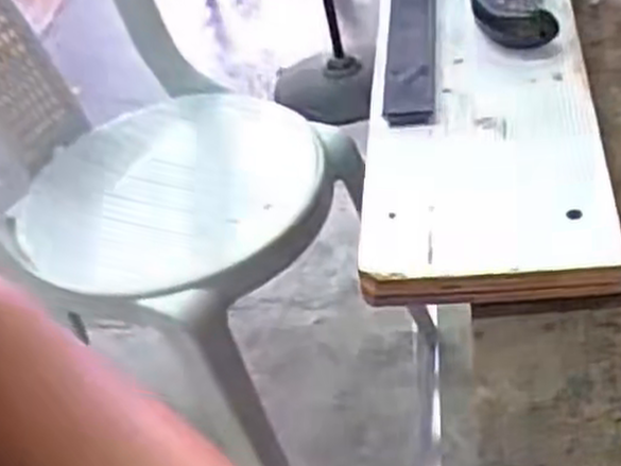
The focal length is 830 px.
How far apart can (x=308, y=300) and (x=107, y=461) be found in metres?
1.212

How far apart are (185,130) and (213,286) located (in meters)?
0.366

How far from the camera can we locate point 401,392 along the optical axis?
4.273 ft

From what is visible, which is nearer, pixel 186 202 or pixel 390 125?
pixel 390 125

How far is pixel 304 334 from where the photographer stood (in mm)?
1490

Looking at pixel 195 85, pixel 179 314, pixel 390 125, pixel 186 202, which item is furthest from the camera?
pixel 195 85

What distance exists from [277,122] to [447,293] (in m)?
0.862

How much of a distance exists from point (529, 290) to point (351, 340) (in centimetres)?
108.8

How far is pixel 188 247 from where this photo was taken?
1125 millimetres

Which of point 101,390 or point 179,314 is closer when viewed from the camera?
point 101,390

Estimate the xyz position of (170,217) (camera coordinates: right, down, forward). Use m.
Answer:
(-0.178, -0.016, 1.158)

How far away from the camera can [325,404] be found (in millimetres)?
1380

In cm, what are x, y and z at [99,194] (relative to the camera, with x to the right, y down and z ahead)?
(-27.9, -4.6, 122.2)

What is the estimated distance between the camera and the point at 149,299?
0.986 meters

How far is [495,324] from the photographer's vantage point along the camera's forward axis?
0.367 meters

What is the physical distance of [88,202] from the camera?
47.70 inches

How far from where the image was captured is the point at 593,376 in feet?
1.090

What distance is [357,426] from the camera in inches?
49.12

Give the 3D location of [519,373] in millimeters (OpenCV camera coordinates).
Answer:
(89, 60, 343)

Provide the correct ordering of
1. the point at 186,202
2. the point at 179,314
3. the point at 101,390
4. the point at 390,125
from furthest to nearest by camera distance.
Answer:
the point at 186,202 > the point at 179,314 > the point at 390,125 > the point at 101,390

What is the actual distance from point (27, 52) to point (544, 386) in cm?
105.4

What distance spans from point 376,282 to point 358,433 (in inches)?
35.46
